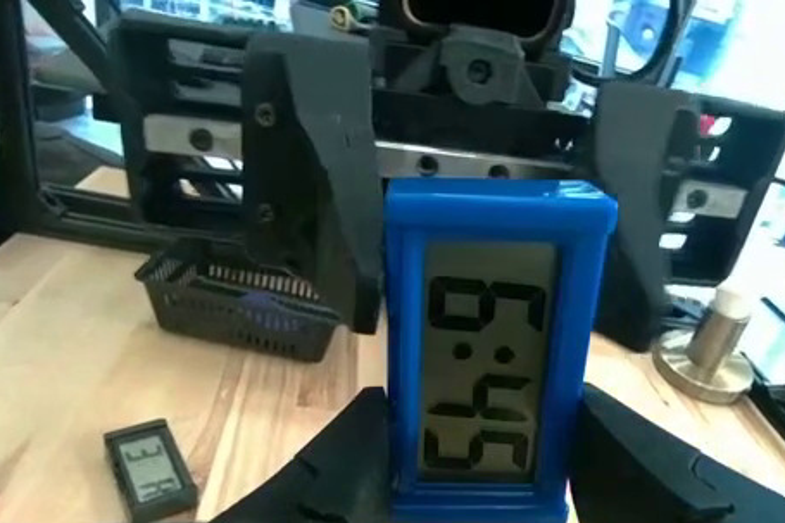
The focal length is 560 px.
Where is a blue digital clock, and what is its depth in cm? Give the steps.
Pixel: (496, 240)
Endpoints: (389, 352), (585, 352)
Apparent span = 585 - 389 = 196 px
Actual span: about 3.1 cm
Depth = focal length * actual span / apparent span = 560 * 3.1 / 196 = 8.9 cm
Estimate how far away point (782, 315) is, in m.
3.173
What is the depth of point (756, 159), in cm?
16.3
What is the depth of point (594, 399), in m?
0.096
